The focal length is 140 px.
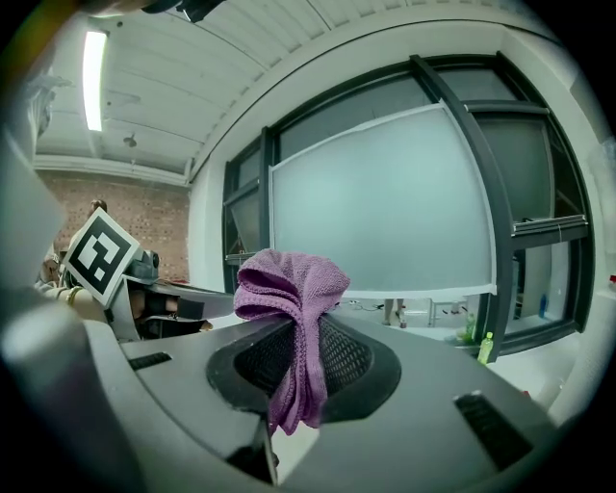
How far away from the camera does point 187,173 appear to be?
189.4 cm

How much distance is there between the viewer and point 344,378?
0.065 metres

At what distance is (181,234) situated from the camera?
209.1 centimetres

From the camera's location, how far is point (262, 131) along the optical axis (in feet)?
4.609

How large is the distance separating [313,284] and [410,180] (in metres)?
0.974

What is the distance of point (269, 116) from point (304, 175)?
92.7 centimetres

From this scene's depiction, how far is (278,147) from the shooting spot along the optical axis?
146.3cm

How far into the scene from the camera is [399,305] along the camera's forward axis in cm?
99.6

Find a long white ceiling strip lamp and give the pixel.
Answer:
[92,77]

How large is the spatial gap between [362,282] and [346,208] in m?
0.511

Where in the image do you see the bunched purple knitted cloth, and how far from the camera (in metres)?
(294, 289), 0.099 metres

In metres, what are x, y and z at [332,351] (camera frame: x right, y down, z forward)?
(0.015, 0.069, 0.081)

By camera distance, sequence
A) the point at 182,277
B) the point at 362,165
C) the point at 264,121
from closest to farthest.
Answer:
the point at 362,165, the point at 264,121, the point at 182,277

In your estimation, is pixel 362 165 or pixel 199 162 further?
pixel 199 162

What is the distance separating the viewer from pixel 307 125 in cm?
124.9

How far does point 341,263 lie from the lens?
99.0 centimetres

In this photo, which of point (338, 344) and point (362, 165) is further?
point (362, 165)

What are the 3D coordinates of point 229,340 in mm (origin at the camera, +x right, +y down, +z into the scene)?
(-41, 49, 61)

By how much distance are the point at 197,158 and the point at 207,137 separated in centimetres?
47.1
